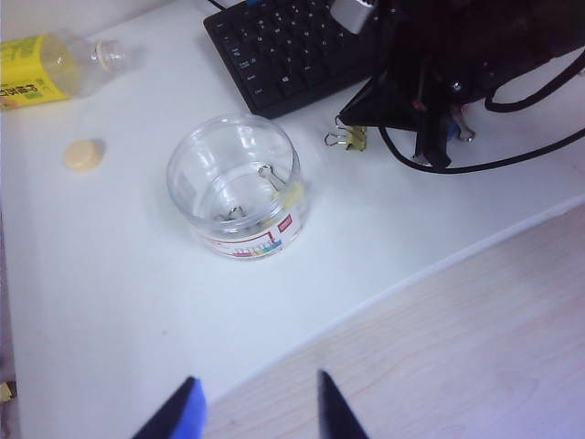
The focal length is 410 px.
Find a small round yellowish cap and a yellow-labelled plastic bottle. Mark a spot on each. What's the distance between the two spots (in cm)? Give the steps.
Small round yellowish cap: pixel (82, 155), depth ~ 40.8 cm
Yellow-labelled plastic bottle: pixel (46, 69), depth ~ 42.2 cm
Difference across the image ~ 10.1 cm
Depth difference = 42.2 - 40.8 = 1.4 cm
Straight-line distance = sqrt(difference across the image**2 + depth difference**2) = sqrt(10.1**2 + 1.4**2) = 10.2 cm
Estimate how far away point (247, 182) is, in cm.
37.7
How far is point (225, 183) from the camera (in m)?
0.379
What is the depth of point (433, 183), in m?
0.350
